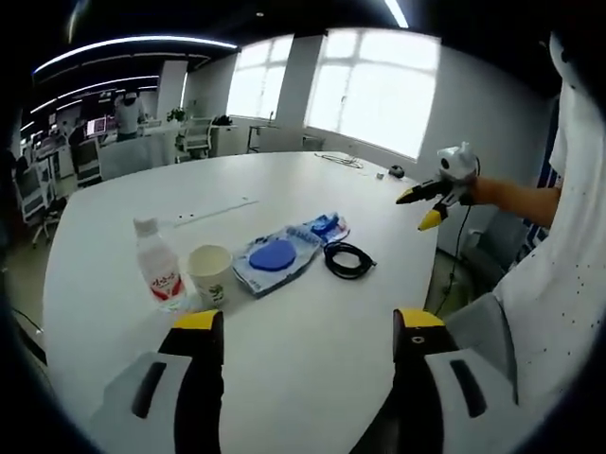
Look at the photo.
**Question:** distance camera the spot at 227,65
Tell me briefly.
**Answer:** Roughly 3.408 m.

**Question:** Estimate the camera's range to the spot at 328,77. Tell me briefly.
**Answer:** Depth: 2.330 m.

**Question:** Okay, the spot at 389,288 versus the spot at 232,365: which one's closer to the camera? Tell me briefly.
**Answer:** Should be the spot at 232,365.

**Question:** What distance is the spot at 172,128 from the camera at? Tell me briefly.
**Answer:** About 2.398 m from the camera.

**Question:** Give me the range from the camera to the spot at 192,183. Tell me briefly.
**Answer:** 0.663 m.

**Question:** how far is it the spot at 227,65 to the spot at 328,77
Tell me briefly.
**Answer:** Roughly 3.048 m in a straight line.

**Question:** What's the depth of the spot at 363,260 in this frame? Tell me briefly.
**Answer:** It's 0.448 m away.

